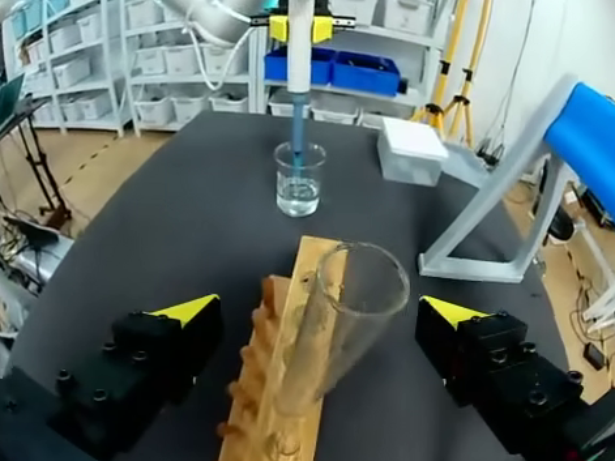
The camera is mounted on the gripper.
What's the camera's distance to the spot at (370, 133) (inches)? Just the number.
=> 22.7
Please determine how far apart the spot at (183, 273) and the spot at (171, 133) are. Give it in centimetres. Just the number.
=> 225.0
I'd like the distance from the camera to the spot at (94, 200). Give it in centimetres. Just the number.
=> 146.7
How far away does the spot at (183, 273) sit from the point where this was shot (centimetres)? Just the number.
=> 29.5
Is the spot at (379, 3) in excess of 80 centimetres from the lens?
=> Yes.
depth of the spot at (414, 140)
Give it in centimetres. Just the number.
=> 43.0
